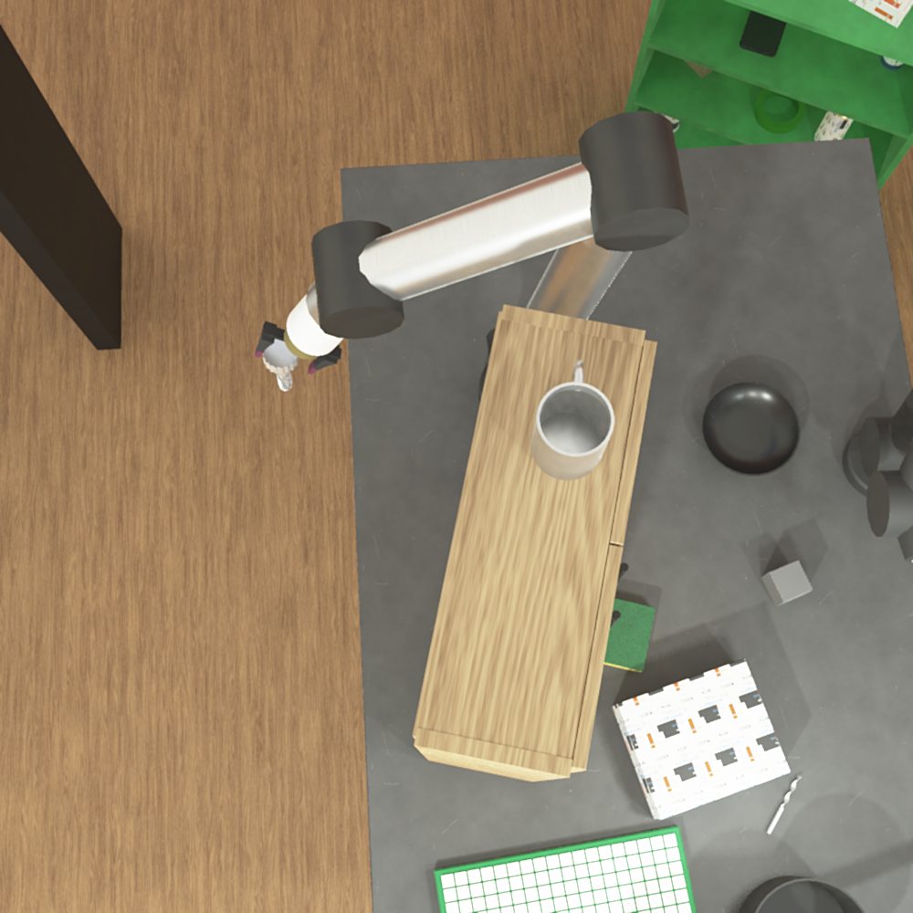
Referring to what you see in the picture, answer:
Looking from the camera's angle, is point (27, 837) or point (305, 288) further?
point (305, 288)

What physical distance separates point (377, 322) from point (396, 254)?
0.330 feet

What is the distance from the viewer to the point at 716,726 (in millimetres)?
1749

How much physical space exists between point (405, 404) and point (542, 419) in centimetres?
69.5

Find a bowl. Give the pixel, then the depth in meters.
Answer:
(750, 428), 1.930 meters

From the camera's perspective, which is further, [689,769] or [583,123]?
[583,123]

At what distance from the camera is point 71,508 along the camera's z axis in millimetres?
2792

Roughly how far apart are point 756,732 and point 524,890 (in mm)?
399

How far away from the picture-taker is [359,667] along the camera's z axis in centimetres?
269.7

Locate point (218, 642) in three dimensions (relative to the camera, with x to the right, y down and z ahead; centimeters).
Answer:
(-52.7, 41.2, 271.2)

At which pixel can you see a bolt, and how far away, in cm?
(280, 362), 165.1 cm

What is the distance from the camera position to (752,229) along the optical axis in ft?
6.642

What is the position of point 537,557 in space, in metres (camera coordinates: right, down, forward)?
(0.083, 0.103, 1.253)

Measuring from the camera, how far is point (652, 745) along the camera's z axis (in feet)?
5.717

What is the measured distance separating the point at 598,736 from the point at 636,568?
0.260 meters

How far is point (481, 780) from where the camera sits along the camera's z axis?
1793mm

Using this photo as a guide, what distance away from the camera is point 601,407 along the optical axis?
1222mm

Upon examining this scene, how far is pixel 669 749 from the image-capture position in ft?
5.712
